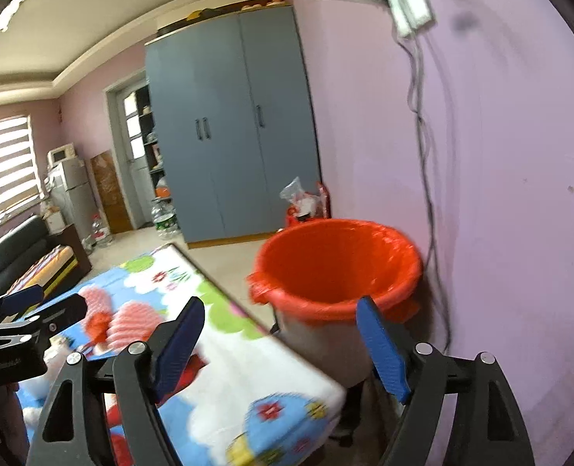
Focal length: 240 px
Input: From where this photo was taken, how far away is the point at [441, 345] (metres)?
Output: Maybe 0.264 m.
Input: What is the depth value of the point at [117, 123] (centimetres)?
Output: Roughly 245.1 cm from the viewpoint.
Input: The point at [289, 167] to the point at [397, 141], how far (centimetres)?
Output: About 141.1 cm.
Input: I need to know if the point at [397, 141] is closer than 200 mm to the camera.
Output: No.
